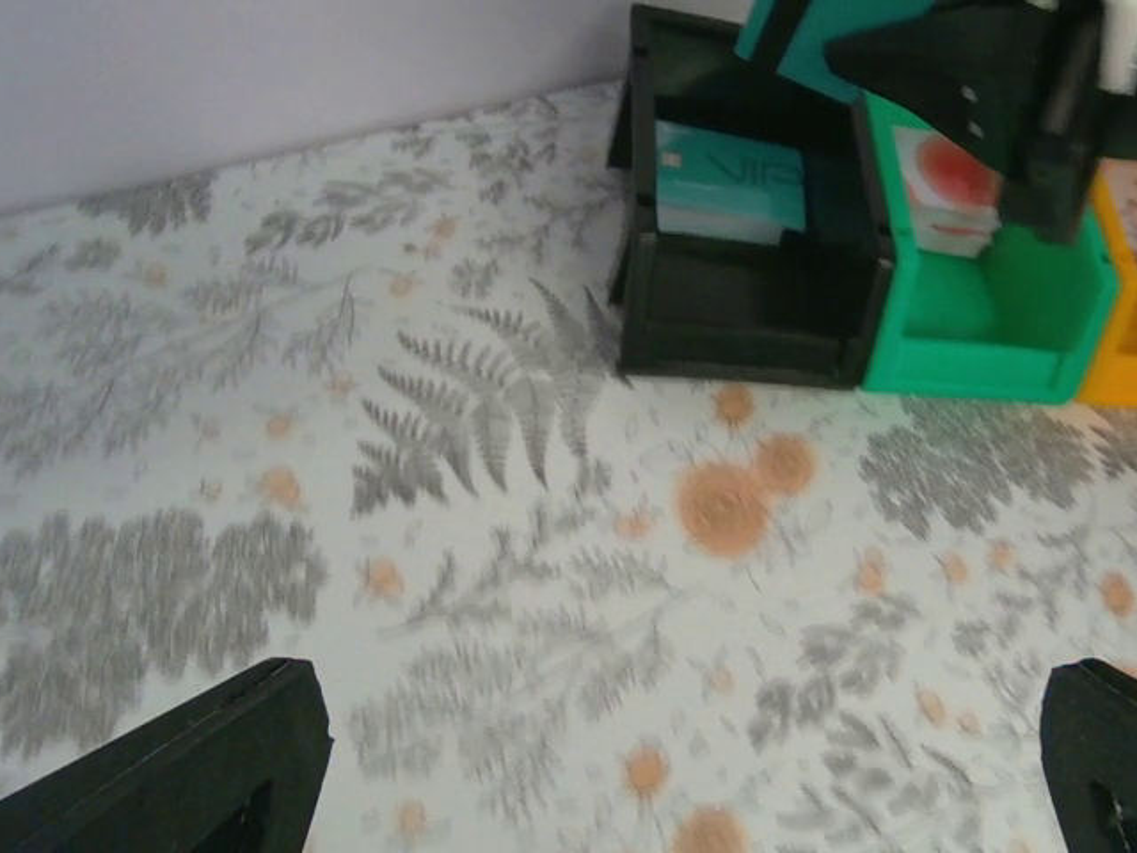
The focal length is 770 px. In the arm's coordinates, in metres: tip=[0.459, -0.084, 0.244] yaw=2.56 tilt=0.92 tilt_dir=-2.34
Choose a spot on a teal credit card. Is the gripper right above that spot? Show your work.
Teal credit card: pixel (727, 176)
Spot straight below the gripper: (549, 774)
Gap right in the picture: about 0.075 m
Gap up in the picture: about 0.294 m
Picture right, in the arm's axes = (cos(yaw), sin(yaw)) = (cos(2.56), sin(2.56)) = (-0.836, 0.549)
Picture up, in the arm's axes = (-sin(yaw), cos(yaw)) = (-0.549, -0.836)
Move = gap right * picture right + gap up * picture up = 0.075 * (-0.836, 0.549) + 0.294 * (-0.549, -0.836) = (-0.224, -0.205) m
New position = tip + move = (0.459, -0.084) + (-0.224, -0.205) = (0.235, -0.289) m
Distance to move = sqrt((-0.224)^2 + (-0.205)^2) = 0.304 m
Lined up (within 0.02 m)? 0.304 >= 0.02, so no
